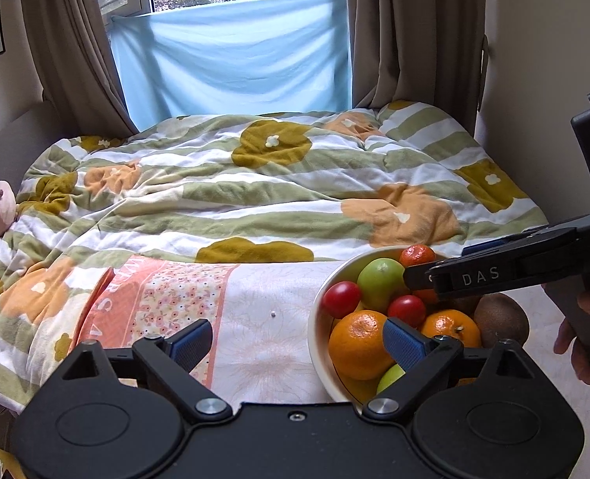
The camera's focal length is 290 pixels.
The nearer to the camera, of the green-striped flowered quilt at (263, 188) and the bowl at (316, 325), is the bowl.
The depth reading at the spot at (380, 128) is 41.9 inches.
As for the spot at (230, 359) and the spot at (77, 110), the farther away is the spot at (77, 110).
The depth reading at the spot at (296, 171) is 31.4 inches.
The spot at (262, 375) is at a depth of 9.7 inches.
